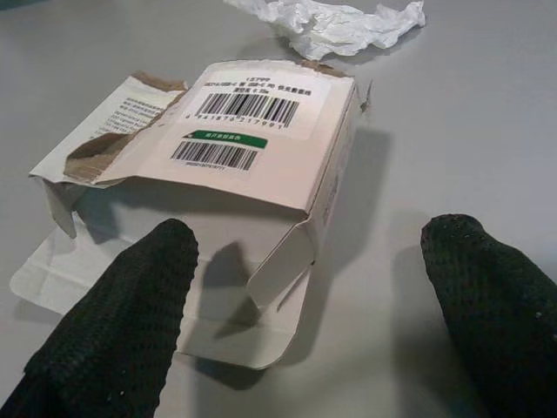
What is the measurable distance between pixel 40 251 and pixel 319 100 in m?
0.12

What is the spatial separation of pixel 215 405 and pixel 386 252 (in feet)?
0.21

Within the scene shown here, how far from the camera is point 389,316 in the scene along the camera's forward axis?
3.75 inches

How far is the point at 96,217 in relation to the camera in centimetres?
14.1

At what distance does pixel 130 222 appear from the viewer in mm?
136

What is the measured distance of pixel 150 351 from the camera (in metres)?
0.07

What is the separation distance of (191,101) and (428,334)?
11.0 cm

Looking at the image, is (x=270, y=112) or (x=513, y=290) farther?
(x=270, y=112)

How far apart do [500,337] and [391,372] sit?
2.9 centimetres

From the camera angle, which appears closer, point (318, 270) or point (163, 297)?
point (163, 297)

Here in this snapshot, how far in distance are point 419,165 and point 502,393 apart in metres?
0.08

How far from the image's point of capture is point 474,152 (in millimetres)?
123

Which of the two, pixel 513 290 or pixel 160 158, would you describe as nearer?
pixel 513 290

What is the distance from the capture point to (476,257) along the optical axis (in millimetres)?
75

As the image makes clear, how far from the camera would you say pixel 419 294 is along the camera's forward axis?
0.10 m

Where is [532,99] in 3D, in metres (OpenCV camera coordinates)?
(0.095, -0.043, 0.134)

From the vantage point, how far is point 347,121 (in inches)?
4.79

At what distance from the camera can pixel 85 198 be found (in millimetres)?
150

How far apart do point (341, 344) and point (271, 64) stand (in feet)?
0.34

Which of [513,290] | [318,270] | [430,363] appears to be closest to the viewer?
[513,290]

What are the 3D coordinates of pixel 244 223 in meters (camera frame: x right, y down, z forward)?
(-0.013, 0.004, 0.127)

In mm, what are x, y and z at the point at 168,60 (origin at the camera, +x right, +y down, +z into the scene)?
(-80, -106, 248)

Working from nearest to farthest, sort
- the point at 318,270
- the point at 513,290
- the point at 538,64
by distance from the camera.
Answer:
the point at 513,290 → the point at 318,270 → the point at 538,64
